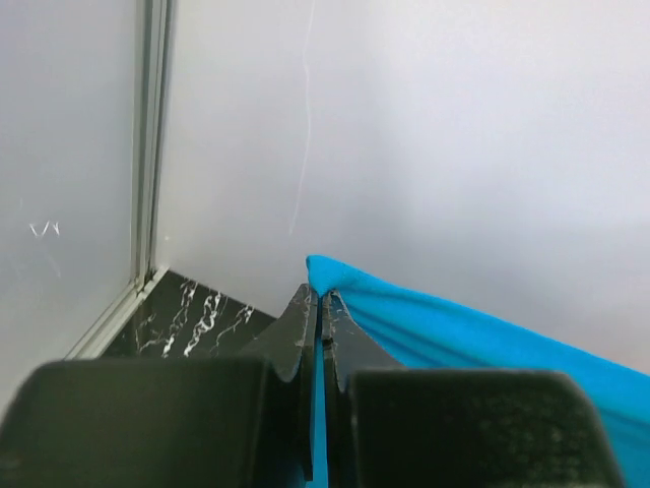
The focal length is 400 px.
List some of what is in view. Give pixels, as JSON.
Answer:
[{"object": "cloth", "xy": [428, 325]}]

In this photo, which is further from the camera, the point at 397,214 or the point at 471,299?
the point at 471,299

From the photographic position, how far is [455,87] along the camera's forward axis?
42.7cm

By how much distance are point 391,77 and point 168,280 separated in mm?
555

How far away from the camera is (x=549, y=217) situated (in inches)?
19.54

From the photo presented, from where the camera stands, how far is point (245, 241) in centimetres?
66.9

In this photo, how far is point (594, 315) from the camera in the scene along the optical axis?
58.2cm

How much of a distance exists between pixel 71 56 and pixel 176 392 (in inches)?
17.61

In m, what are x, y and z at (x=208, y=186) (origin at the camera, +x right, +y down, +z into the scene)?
(-0.182, -0.094, 0.611)

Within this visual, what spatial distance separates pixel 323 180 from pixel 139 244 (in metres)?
0.372

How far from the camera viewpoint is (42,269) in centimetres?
47.3

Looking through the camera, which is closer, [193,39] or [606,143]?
[606,143]

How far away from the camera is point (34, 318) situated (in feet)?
1.649

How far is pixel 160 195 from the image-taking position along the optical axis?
25.62 inches

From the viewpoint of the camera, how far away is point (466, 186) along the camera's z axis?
1.635 ft

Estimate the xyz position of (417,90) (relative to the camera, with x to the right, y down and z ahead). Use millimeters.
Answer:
(102, -175, 440)

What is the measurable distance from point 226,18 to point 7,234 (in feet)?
1.067

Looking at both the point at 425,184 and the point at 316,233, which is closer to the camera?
the point at 425,184
